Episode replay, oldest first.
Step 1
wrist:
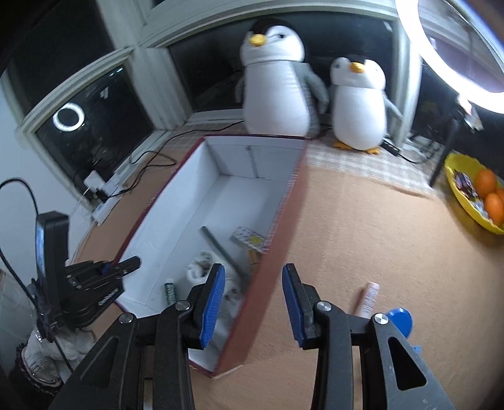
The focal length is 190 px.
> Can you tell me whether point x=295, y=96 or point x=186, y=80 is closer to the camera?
point x=295, y=96
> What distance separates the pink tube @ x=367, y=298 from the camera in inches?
about 7.9in
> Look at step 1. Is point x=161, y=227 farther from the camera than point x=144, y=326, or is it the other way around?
point x=161, y=227
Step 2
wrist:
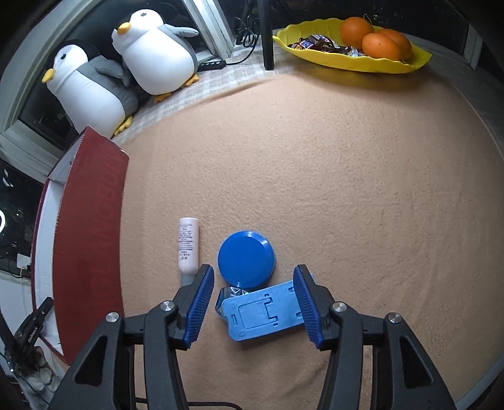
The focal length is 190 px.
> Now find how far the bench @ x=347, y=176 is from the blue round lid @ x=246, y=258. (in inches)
about 4.9in
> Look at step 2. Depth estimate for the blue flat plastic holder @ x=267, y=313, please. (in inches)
about 5.5in
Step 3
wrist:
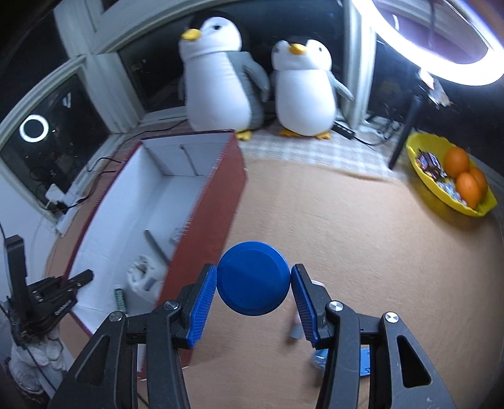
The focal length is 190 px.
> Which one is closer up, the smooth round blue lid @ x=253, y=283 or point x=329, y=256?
the smooth round blue lid @ x=253, y=283
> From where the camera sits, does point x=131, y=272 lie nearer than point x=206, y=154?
yes
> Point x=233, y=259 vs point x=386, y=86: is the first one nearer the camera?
yes
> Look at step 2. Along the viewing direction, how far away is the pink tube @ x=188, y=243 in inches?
about 6.9in
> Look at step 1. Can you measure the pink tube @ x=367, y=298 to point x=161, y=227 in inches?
about 12.4in
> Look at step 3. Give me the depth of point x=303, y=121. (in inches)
about 13.1in
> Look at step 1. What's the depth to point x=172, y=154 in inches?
about 20.5in
